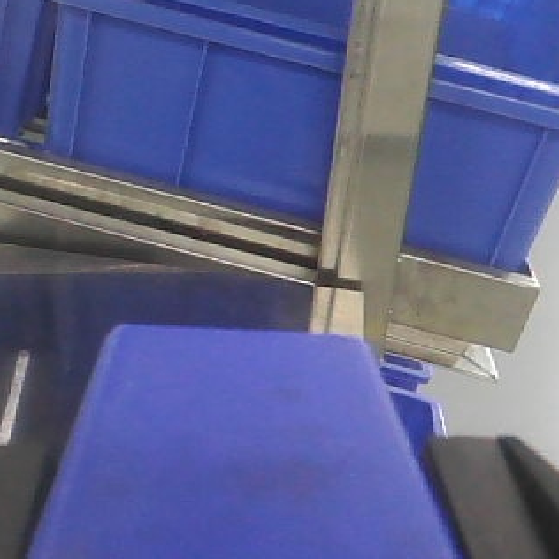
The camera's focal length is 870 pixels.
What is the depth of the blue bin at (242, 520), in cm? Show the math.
Real size ≈ 3.9 cm
Opposite edges: (41, 520), (444, 520)
Apparent size = 444 - 41 = 403 px
Depth = focal length · real size / apparent size = 870 · 3.9 / 403 = 8.4 cm
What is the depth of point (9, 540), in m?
0.089
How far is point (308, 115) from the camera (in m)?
0.747
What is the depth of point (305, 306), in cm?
69.0
